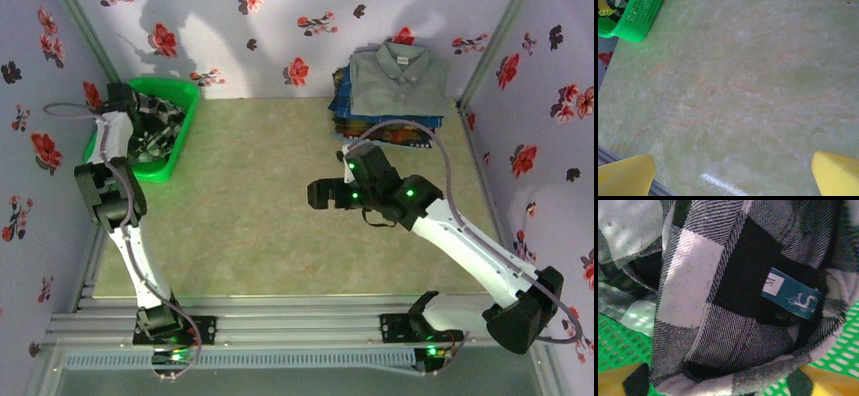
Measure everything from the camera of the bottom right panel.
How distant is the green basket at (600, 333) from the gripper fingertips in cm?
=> around 11.1 cm
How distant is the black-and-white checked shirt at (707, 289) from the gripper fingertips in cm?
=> around 4.3 cm
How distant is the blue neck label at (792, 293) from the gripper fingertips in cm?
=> around 5.2 cm
